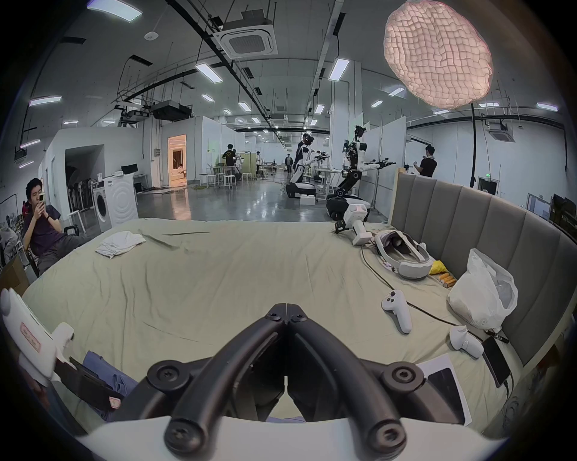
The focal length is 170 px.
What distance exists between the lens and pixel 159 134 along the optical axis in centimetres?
512.3

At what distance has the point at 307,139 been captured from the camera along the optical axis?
3.782 metres

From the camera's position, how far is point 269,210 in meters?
2.969

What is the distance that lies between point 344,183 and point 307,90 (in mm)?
5546

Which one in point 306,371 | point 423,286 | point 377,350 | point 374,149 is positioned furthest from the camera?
point 374,149

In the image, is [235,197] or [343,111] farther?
[343,111]

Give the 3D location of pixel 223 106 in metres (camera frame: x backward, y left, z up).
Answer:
(-5.660, 2.785, 5.265)

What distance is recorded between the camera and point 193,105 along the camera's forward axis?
16.698 feet

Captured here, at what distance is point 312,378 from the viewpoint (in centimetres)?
5.7

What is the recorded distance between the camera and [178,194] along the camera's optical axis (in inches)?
176.29

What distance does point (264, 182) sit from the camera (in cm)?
597.6

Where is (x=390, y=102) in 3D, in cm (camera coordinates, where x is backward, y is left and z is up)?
(-483.3, -417.5, 525.5)

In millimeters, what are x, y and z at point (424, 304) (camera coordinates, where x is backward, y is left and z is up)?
(-369, -403, -220)

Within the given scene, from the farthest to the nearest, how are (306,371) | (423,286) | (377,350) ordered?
(423,286), (377,350), (306,371)

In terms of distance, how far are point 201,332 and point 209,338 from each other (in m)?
0.026

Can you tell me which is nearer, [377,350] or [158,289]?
[377,350]

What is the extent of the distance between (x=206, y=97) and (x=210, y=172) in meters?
3.251

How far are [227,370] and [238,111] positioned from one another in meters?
8.055

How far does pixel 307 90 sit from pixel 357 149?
540.4cm

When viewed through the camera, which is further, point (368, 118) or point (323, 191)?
point (368, 118)

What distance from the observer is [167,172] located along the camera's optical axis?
18.965 ft

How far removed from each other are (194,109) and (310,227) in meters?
7.811

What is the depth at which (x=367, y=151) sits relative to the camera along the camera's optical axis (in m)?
3.344
